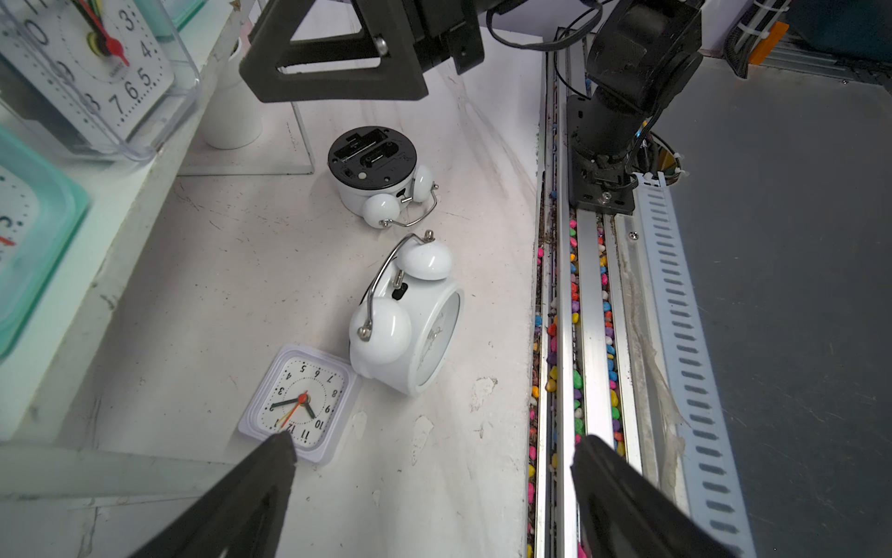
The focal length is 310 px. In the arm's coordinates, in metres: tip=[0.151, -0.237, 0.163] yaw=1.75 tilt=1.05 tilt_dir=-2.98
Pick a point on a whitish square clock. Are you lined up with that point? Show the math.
Whitish square clock: at (300, 403)
Going straight down, the gripper lands at: (433, 476)
Error right in the image ≈ -0.092 m
Error up in the image ≈ 0.040 m
Image right, in the arm's axes = (cos(yaw), sin(yaw)) = (cos(1.75), sin(1.75)) = (-0.178, 0.984)
Image up, in the arm's axes = (-sin(yaw), cos(yaw)) = (-0.984, -0.178)
Move = error right × image right + error up × image up = -0.092 × (-0.178, 0.984) + 0.040 × (-0.984, -0.178) = (-0.023, -0.098) m
Target = tip + move = (0.151, -0.237) + (-0.023, -0.098) = (0.128, -0.335) m
Distance to move = √((-0.023)² + (-0.098)²) = 0.101 m
Lined up (within 0.02 m)? 0.101 ≥ 0.02, so no
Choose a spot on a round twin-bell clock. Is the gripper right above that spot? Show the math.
Round twin-bell clock: at (409, 333)
Going straight down, the gripper lands at: (433, 476)
Error right in the image ≈ -0.015 m
Error up in the image ≈ 0.063 m
Image right, in the arm's axes = (cos(yaw), sin(yaw)) = (cos(1.75), sin(1.75)) = (-0.178, 0.984)
Image up, in the arm's axes = (-sin(yaw), cos(yaw)) = (-0.984, -0.178)
Move = error right × image right + error up × image up = -0.015 × (-0.178, 0.984) + 0.063 × (-0.984, -0.178) = (-0.059, -0.026) m
Target = tip + move = (0.151, -0.237) + (-0.059, -0.026) = (0.092, -0.263) m
Distance to move = √((-0.059)² + (-0.026)²) = 0.064 m
Lined up (within 0.02 m)? 0.064 ≥ 0.02, so no
